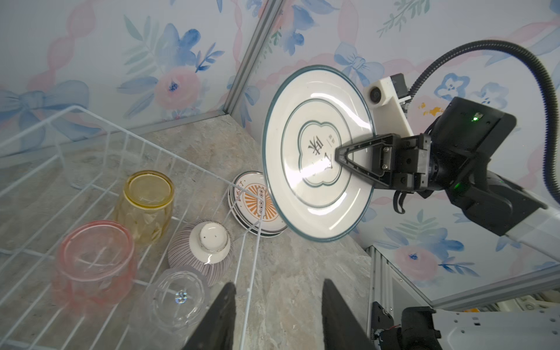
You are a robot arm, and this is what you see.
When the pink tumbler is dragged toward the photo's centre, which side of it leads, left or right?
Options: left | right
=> right
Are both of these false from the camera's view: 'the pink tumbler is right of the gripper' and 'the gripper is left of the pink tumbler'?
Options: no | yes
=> yes
